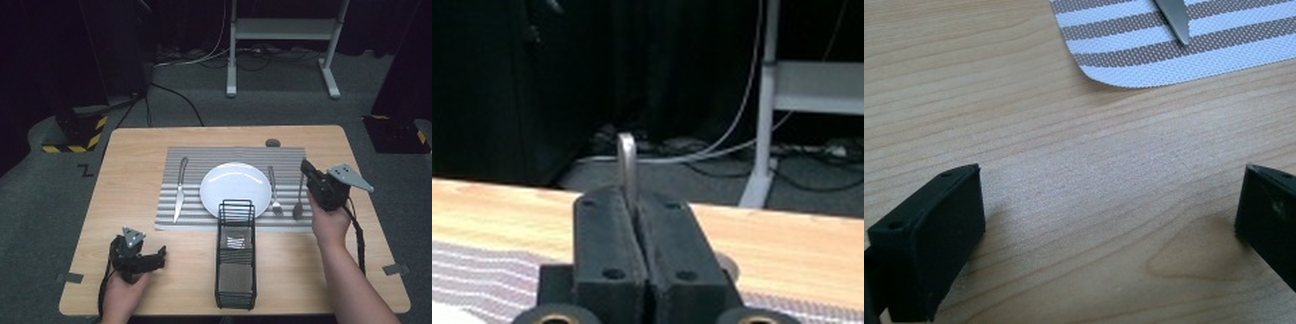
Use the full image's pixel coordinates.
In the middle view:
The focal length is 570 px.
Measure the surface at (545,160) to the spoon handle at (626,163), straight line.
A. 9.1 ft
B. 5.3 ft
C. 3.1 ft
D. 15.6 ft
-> B
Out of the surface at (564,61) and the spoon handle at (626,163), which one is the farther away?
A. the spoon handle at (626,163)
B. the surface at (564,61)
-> B
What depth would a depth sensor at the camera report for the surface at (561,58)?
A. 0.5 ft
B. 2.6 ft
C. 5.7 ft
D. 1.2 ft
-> C
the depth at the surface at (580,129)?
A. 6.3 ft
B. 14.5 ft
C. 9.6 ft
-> A
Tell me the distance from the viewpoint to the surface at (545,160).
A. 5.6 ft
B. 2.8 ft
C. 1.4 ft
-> A
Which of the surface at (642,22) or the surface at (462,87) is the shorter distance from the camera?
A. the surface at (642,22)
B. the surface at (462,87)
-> B
